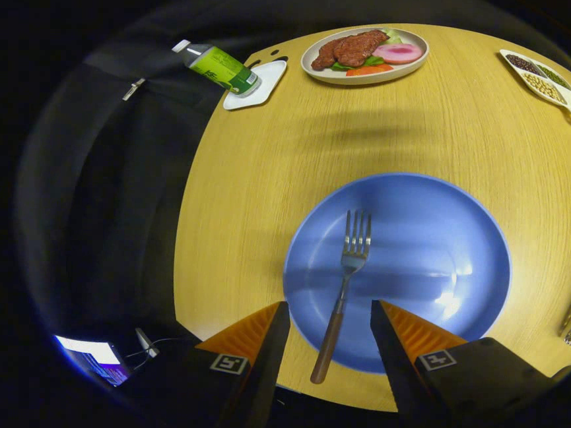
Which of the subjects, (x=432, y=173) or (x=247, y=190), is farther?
(x=247, y=190)

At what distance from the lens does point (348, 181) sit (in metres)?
0.225

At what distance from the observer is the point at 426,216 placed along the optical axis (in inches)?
6.38

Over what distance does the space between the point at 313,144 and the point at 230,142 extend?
184mm

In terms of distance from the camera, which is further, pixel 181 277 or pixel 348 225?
pixel 181 277

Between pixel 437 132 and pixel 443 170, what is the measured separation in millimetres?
52

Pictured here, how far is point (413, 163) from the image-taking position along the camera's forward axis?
0.607 ft

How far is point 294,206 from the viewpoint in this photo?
26.2 cm

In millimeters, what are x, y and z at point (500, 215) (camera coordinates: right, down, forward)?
(192, -1, 125)

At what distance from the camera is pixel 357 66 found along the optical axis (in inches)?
9.18

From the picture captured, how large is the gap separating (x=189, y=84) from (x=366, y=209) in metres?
0.816

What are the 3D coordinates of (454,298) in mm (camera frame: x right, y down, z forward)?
(144, 86, 132)

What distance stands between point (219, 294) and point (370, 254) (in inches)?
10.14

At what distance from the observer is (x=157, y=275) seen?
2.146ft

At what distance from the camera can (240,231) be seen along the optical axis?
310mm

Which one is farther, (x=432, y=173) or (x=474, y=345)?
(x=432, y=173)

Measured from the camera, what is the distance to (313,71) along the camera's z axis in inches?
10.80

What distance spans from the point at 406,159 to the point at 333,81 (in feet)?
0.554

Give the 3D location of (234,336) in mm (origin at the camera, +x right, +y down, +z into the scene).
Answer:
(-31, 74, 98)

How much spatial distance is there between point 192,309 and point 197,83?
0.814m

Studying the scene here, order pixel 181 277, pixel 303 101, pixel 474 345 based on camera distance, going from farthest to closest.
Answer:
pixel 181 277 > pixel 303 101 > pixel 474 345

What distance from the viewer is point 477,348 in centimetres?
4.4

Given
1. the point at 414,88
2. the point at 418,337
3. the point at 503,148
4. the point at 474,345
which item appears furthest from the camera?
the point at 414,88
